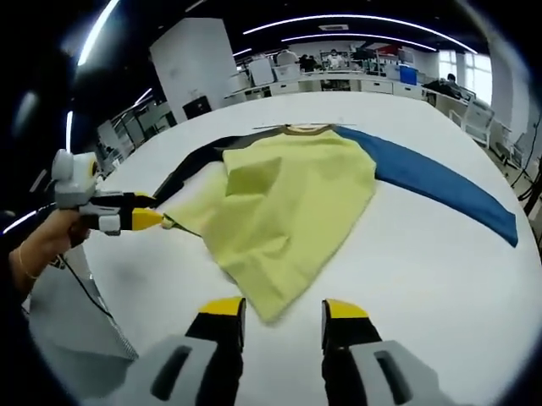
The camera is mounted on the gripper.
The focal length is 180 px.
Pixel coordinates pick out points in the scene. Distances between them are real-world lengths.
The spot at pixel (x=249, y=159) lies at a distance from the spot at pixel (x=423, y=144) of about 38.2 centimetres.
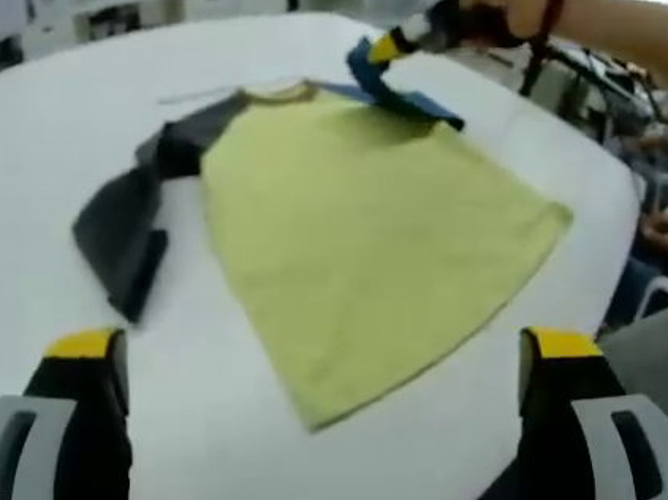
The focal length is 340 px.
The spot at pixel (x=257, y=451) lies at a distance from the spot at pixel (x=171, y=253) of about 16.5 centimetres.
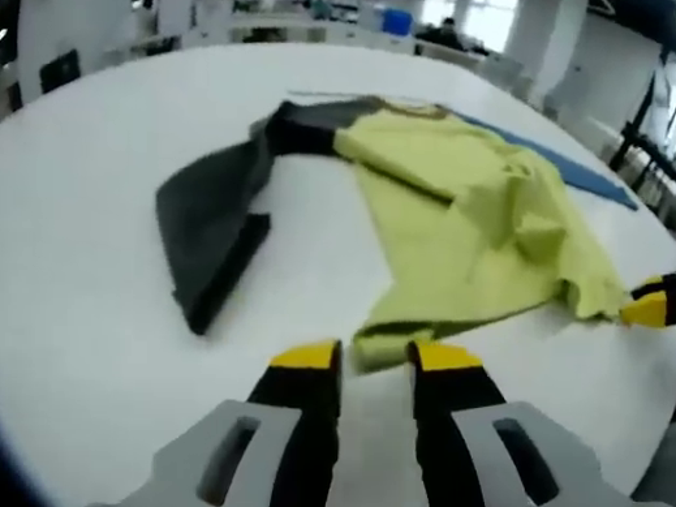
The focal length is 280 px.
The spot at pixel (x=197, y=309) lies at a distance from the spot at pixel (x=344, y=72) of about 53.2 centimetres.
